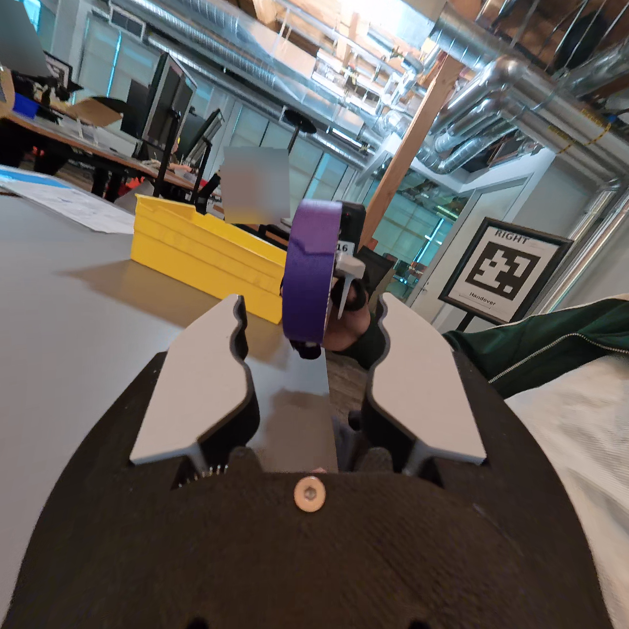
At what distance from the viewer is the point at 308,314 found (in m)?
0.153

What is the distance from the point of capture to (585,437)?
258 millimetres

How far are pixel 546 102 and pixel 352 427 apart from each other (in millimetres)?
2852

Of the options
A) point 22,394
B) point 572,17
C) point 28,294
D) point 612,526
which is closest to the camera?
point 22,394

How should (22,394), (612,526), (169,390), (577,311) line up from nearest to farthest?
1. (169,390)
2. (22,394)
3. (612,526)
4. (577,311)

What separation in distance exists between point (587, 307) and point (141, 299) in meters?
0.615

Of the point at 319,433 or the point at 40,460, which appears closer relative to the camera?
the point at 40,460

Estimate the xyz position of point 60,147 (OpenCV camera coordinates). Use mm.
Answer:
(-1789, -1176, 1856)

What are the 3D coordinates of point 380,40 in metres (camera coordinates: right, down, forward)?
(0.585, -2.430, 2.340)

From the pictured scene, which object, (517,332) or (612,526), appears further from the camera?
(517,332)

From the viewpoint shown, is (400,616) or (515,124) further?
(515,124)

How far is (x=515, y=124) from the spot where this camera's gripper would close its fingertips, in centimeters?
312.5

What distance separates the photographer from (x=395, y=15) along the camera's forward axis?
201.8 centimetres

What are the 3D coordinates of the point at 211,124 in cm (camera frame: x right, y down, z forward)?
(-53.9, -99.4, 138.2)

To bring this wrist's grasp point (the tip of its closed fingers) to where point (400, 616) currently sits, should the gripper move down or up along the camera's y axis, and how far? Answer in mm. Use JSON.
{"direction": "down", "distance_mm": 52}

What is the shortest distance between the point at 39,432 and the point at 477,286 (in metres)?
1.036

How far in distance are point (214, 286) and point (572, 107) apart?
2.933 metres

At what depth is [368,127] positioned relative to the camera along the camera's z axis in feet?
15.189

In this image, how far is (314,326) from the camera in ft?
0.520

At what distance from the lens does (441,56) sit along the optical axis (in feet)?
8.389

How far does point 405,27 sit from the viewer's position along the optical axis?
2.071 metres

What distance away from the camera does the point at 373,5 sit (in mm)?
2015

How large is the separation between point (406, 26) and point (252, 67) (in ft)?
10.991

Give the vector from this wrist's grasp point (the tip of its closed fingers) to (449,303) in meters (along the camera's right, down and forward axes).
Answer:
(0.480, -0.031, 0.787)

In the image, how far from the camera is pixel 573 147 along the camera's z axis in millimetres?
2195

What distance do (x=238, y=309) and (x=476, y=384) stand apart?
0.297ft

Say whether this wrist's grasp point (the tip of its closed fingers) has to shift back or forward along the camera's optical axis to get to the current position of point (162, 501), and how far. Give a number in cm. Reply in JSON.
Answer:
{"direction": "back", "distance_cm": 9.5}
